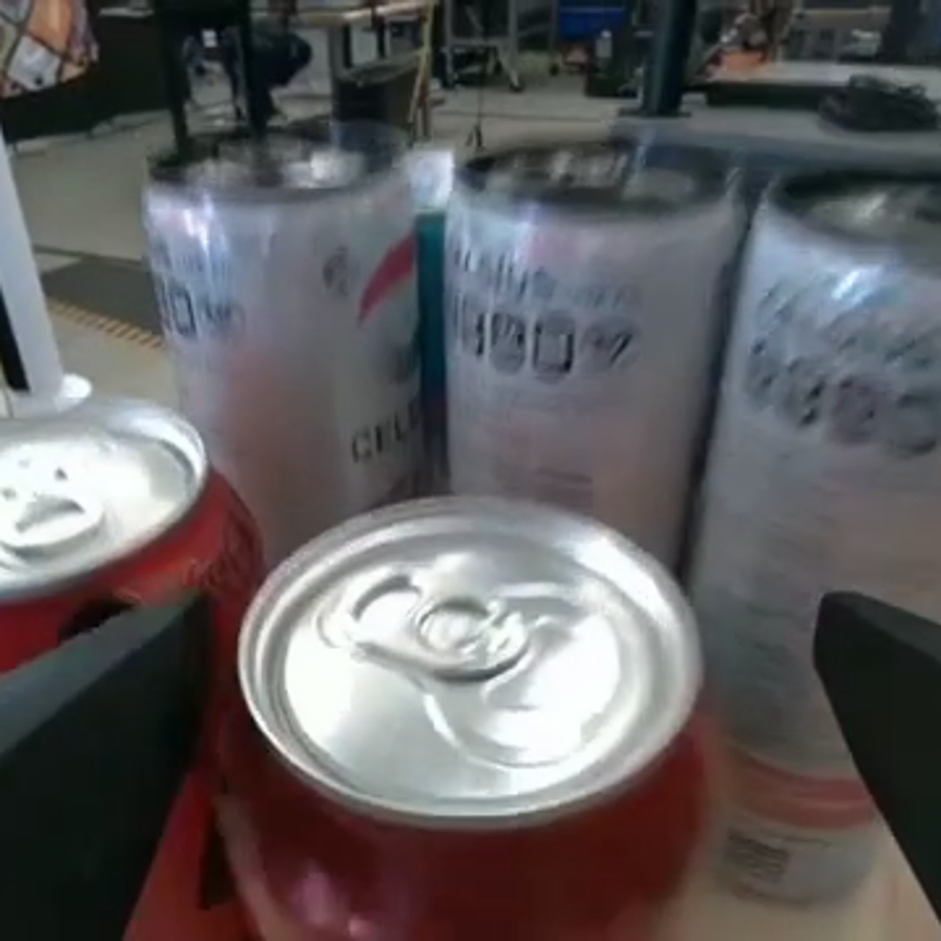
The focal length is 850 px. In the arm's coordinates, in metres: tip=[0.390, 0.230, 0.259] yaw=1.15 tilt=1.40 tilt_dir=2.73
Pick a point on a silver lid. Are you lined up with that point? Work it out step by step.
Silver lid: at (471, 654)
Where the gripper would land, going straight down: (519, 626)
Offset right in the image: about -0.007 m
Offset up in the image: about -0.010 m
Image right, in the arm's axes = (cos(yaw), sin(yaw)) = (cos(1.15), sin(1.15)) = (0.408, 0.913)
Image up, in the arm's axes = (-sin(yaw), cos(yaw)) = (-0.913, 0.408)
Move = offset right * image right + offset up * image up = -0.007 * (0.408, 0.913) + (-0.010) * (-0.913, 0.408) = (0.006, -0.010) m
Goal = tip + move = (0.390, 0.230) + (0.006, -0.010) = (0.396, 0.220) m
Length of the move = sqrt(0.006^2 + (-0.010)^2) = 0.012 m
Lined up (within 0.02 m)? 0.012 < 0.02, so yes
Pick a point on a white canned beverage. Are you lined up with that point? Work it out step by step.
White canned beverage: at (594, 223)
Where the gripper would land, going straight down: (519, 626)
Offset right in the image: about 0.017 m
Offset up in the image: about 0.060 m
Image right, in the arm's axes = (cos(yaw), sin(yaw)) = (cos(1.15), sin(1.15)) = (0.408, 0.913)
Image up, in the arm's axes = (-sin(yaw), cos(yaw)) = (-0.913, 0.408)
Move = offset right * image right + offset up * image up = 0.017 * (0.408, 0.913) + 0.060 * (-0.913, 0.408) = (-0.048, 0.040) m
Goal = tip + move = (0.390, 0.230) + (-0.048, 0.040) = (0.342, 0.270) m
Length of the move = sqrt((-0.048)^2 + 0.040^2) = 0.062 m
Lined up (within 0.02 m)? 0.062 >= 0.02, so no
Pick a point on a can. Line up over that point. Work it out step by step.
Can: at (937, 286)
Where the gripper would land, going straight down: (519, 626)
Offset right in the image: about 0.062 m
Offset up in the image: about 0.033 m
Image right, in the arm's axes = (cos(yaw), sin(yaw)) = (cos(1.15), sin(1.15)) = (0.408, 0.913)
Image up, in the arm's axes = (-sin(yaw), cos(yaw)) = (-0.913, 0.408)
Move = offset right * image right + offset up * image up = 0.062 * (0.408, 0.913) + 0.033 * (-0.913, 0.408) = (-0.005, 0.070) m
Goal = tip + move = (0.390, 0.230) + (-0.005, 0.070) = (0.385, 0.300) m
Length of the move = sqrt((-0.005)^2 + 0.070^2) = 0.070 m
Already lined up (within 0.02 m)? 0.070 >= 0.02, so no
